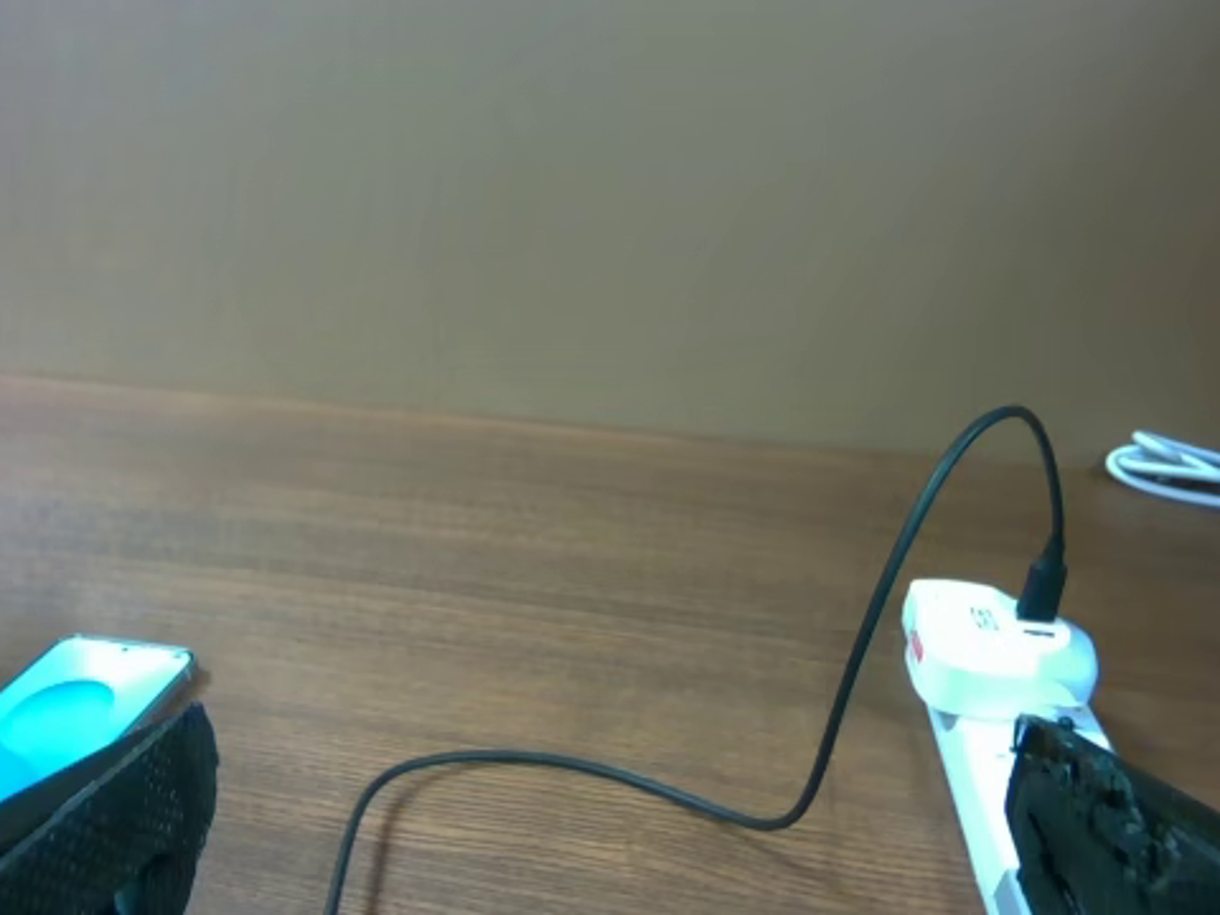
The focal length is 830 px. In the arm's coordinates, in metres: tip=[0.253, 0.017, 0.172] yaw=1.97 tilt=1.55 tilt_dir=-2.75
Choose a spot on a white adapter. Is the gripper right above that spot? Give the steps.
White adapter: pixel (997, 669)
Spot straight below the gripper: below the picture
Error right in the picture ~ 0.161 m
Error up in the picture ~ 0.188 m
Picture right, in the arm's axes = (cos(yaw), sin(yaw)) = (cos(1.97), sin(1.97)) = (-0.389, 0.921)
Picture up, in the arm's axes = (-sin(yaw), cos(yaw)) = (-0.921, -0.389)
Move = error right * picture right + error up * picture up = 0.161 * (-0.389, 0.921) + 0.188 * (-0.921, -0.389) = (-0.236, 0.075) m
Target = tip + move = (0.253, 0.017) + (-0.236, 0.075) = (0.017, 0.092) m
Length of the move = sqrt((-0.236)**2 + 0.075**2) = 0.248 m
Lined up (within 0.02 m)? 0.248 >= 0.02, so no
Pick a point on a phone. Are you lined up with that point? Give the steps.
Phone: pixel (100, 682)
Spot straight below the gripper: below the picture
Error right in the picture ~ -0.213 m
Error up in the picture ~ 0.206 m
Picture right, in the arm's axes = (cos(yaw), sin(yaw)) = (cos(1.97), sin(1.97)) = (-0.389, 0.921)
Picture up, in the arm's axes = (-sin(yaw), cos(yaw)) = (-0.921, -0.389)
Move = error right * picture right + error up * picture up = -0.213 * (-0.389, 0.921) + 0.206 * (-0.921, -0.389) = (-0.107, -0.276) m
Target = tip + move = (0.253, 0.017) + (-0.107, -0.276) = (0.146, -0.259) m
Length of the move = sqrt((-0.107)**2 + (-0.276)**2) = 0.296 m
Lined up (within 0.02 m)? 0.296 >= 0.02, so no
